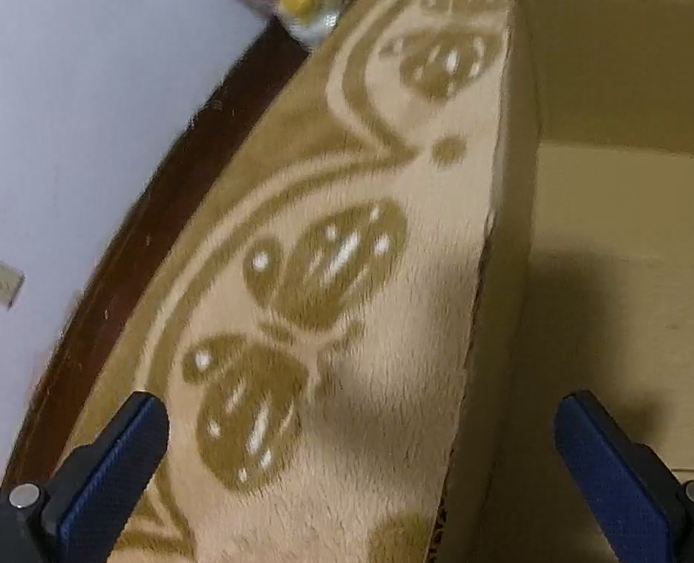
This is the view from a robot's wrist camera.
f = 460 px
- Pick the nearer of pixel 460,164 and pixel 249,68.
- Pixel 460,164
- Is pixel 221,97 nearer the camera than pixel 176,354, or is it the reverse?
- Pixel 176,354
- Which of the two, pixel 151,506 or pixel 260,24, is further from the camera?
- Pixel 260,24
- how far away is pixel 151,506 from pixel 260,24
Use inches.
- 47.9 inches
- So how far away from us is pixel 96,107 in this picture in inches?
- 34.2 inches
